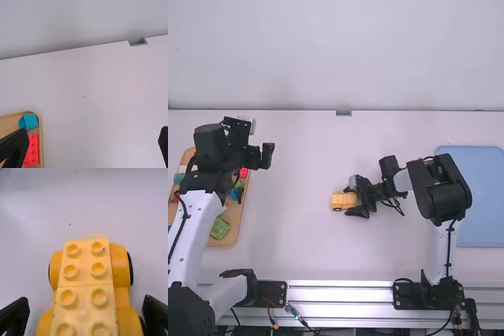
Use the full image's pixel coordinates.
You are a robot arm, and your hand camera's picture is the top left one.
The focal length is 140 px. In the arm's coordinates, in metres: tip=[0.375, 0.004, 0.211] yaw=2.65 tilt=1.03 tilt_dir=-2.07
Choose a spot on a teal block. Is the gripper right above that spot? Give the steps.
Teal block: pixel (31, 120)
Going straight down, the gripper lands at: (93, 160)
Gap right in the picture ≈ -0.145 m
Gap up in the picture ≈ 0.081 m
Picture right, in the arm's axes = (cos(yaw), sin(yaw)) = (cos(2.65), sin(2.65)) = (-0.882, 0.472)
Picture up, in the arm's axes = (-sin(yaw), cos(yaw)) = (-0.472, -0.882)
Move = gap right × picture right + gap up × picture up = -0.145 × (-0.882, 0.472) + 0.081 × (-0.472, -0.882) = (0.090, -0.140) m
New position = tip + move = (0.375, 0.004) + (0.090, -0.140) = (0.465, -0.136) m
Length of the move = √(0.090² + (-0.140)²) = 0.166 m
Lined up (within 0.02 m)? 0.166 ≥ 0.02, so no
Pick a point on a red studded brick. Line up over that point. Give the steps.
Red studded brick: pixel (32, 150)
Going straight down, the gripper lands at: (93, 160)
Gap right in the picture ≈ -0.133 m
Gap up in the picture ≈ 0.019 m
Picture right, in the arm's axes = (cos(yaw), sin(yaw)) = (cos(2.65), sin(2.65)) = (-0.882, 0.472)
Picture up, in the arm's axes = (-sin(yaw), cos(yaw)) = (-0.472, -0.882)
Move = gap right × picture right + gap up × picture up = -0.133 × (-0.882, 0.472) + 0.019 × (-0.472, -0.882) = (0.108, -0.080) m
New position = tip + move = (0.375, 0.004) + (0.108, -0.080) = (0.483, -0.076) m
Length of the move = √(0.108² + (-0.080)²) = 0.134 m
Already lined up (within 0.02 m)? 0.134 ≥ 0.02, so no
